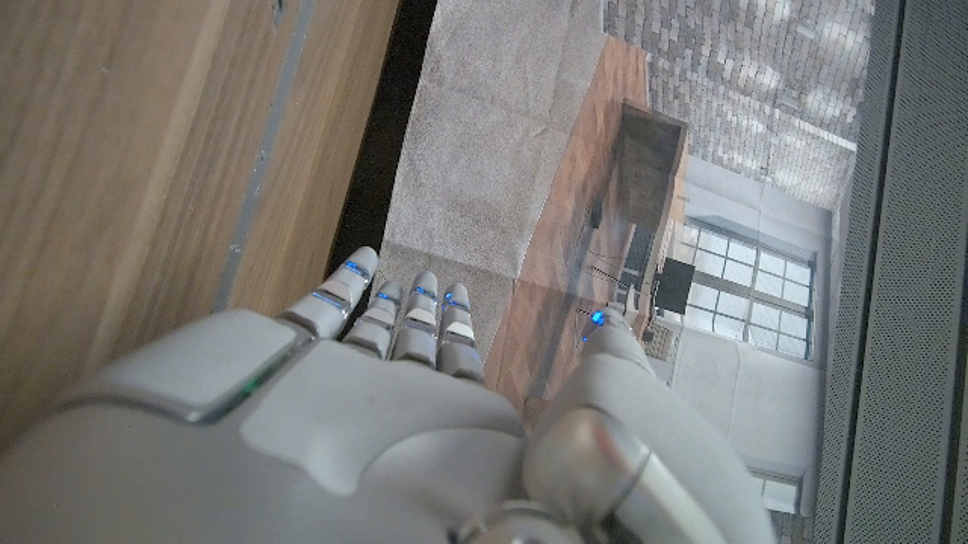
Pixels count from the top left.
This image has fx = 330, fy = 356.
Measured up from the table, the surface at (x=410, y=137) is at 6.9 cm.
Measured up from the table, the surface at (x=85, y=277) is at 0.0 cm.
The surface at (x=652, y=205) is 44.8 cm above the table.
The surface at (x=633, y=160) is 40.0 cm above the table.
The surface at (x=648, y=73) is 39.5 cm above the table.
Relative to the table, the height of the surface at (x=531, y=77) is 21.2 cm.
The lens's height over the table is 12.6 cm.
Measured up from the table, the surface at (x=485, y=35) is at 13.3 cm.
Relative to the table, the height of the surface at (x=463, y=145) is 14.0 cm.
